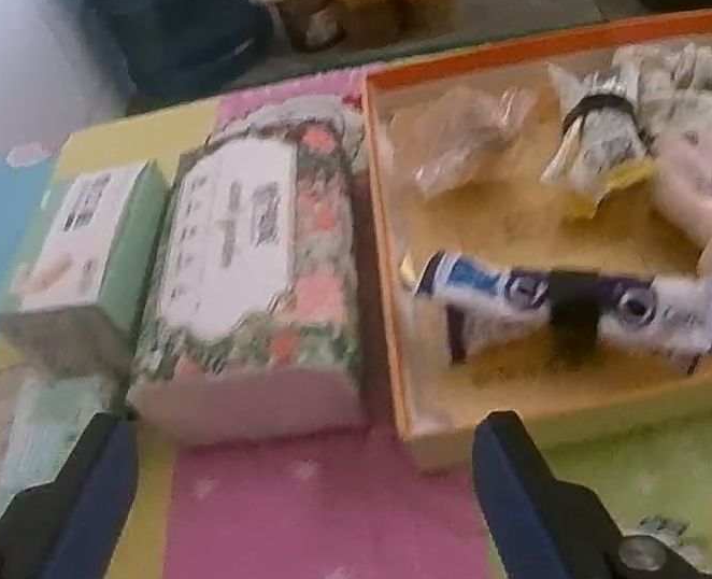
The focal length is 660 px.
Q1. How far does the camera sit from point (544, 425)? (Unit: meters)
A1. Around 0.217 m

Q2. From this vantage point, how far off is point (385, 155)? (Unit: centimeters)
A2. Around 35.2 cm

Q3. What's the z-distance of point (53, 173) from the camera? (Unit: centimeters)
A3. Around 44.0 cm

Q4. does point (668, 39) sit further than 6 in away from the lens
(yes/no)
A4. Yes

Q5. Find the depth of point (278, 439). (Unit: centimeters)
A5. Around 26.8 cm

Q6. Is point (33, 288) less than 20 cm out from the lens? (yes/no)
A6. No

